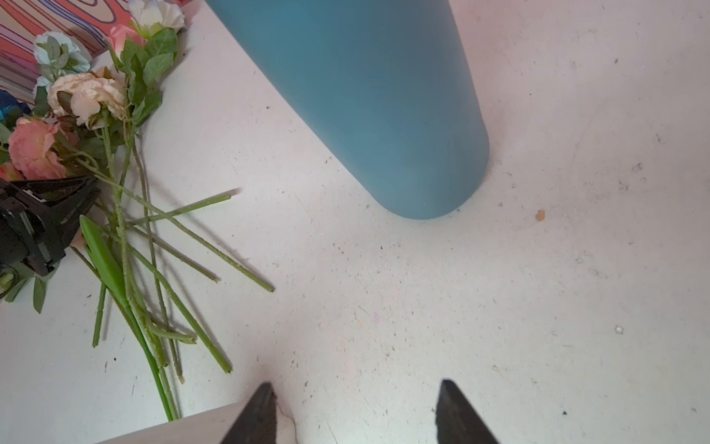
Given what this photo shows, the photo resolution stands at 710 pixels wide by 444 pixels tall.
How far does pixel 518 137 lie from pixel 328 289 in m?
0.193

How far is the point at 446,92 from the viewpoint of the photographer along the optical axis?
161mm

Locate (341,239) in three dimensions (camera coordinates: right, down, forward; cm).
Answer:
(-1.2, 1.4, 31.2)

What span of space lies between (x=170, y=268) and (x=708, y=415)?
0.452 metres

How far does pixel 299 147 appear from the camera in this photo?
14.01 inches

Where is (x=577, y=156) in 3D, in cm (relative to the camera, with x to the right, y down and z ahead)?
(15.7, -4.4, 24.5)

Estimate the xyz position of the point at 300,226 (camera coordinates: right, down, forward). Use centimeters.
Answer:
(-5.3, 0.3, 33.4)

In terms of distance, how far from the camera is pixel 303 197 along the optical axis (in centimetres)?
34.0

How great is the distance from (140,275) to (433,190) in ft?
1.217

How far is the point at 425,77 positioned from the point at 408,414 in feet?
0.715

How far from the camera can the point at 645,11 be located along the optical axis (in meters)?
0.245

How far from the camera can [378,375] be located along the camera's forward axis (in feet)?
0.899

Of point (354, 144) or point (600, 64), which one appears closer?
point (354, 144)

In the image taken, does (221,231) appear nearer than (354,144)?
No

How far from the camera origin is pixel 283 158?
0.362 meters

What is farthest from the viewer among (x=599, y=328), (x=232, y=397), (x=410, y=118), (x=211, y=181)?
(x=211, y=181)

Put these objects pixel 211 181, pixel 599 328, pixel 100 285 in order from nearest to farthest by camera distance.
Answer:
pixel 599 328, pixel 211 181, pixel 100 285

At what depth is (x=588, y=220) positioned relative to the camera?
23.5 cm

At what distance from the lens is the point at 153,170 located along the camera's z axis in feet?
1.486

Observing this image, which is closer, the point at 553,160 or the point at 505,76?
the point at 553,160

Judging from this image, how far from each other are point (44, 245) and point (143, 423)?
0.664ft

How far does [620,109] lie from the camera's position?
0.240 meters

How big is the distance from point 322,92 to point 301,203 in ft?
0.696
